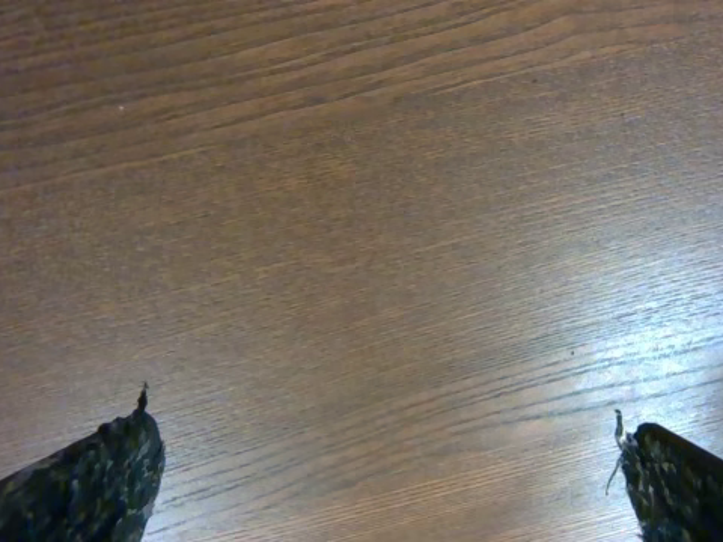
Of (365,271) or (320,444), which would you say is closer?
(365,271)

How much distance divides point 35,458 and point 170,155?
0.15 m

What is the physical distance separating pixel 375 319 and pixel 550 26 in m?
0.14

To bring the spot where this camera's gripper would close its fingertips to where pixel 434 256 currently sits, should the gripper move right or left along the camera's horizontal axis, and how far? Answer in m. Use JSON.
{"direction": "right", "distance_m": 0.024}

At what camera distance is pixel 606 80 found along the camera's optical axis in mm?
191

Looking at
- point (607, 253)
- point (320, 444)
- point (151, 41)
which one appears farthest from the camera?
point (320, 444)

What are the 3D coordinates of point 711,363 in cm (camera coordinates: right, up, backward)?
(17.3, -4.6, -22.5)

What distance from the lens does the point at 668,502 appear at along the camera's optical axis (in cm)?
7.8

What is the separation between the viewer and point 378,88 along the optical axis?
192mm

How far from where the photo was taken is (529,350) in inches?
8.76

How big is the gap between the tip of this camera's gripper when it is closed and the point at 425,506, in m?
0.17

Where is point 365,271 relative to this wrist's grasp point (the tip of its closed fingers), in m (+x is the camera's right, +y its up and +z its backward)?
(-0.005, 0.034, -0.117)

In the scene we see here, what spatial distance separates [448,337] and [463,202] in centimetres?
6.2

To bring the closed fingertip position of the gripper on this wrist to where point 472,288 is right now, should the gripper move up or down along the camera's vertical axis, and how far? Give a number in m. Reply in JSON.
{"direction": "up", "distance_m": 0.026}

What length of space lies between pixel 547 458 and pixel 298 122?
19.8 centimetres

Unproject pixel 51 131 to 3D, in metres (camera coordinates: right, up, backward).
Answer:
(-0.118, 0.053, -0.197)

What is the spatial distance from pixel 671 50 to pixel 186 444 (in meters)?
0.27

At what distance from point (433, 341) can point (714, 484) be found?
154 mm

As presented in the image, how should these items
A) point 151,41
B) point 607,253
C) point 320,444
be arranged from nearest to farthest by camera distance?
point 151,41 < point 607,253 < point 320,444

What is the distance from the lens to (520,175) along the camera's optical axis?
0.660 feet

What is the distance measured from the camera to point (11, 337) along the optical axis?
8.63 inches

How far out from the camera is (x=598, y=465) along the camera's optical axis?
0.24 m

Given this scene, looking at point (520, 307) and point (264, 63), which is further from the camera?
point (520, 307)

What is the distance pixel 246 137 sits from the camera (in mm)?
197

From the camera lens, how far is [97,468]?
78 millimetres

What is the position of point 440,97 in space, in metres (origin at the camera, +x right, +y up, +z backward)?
(0.032, 0.069, -0.193)

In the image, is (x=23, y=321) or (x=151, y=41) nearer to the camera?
(x=151, y=41)
